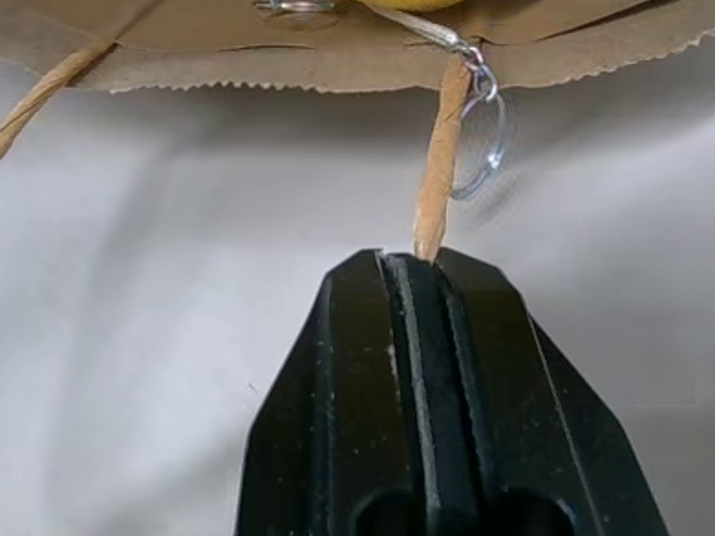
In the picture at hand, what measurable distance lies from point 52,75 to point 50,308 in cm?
4.7

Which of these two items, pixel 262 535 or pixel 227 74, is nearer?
pixel 262 535

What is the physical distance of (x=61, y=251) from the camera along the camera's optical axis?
0.495ft

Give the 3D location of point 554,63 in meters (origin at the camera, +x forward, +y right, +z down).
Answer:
(0.121, 0.034, -0.035)

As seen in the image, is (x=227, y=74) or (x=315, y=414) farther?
(x=227, y=74)

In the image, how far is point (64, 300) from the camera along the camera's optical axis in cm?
14.5

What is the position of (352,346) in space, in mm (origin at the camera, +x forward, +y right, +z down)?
(69, -1, 7)

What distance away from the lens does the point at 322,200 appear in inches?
5.85

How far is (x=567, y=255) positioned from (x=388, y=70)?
4.9cm

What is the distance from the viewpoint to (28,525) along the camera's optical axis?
122 millimetres

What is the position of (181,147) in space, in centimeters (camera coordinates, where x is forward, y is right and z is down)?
(16.0, -3.9, -2.7)

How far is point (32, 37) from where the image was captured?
0.131m

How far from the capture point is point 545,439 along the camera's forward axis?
0.208 ft

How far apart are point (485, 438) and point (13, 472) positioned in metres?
0.099

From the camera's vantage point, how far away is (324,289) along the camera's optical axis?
0.253 feet

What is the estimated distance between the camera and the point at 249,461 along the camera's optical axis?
6.2 cm

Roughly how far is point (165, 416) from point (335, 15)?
0.265ft

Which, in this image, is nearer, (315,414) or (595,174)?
(315,414)

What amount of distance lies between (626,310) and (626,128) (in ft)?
0.134

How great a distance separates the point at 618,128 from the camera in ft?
0.487
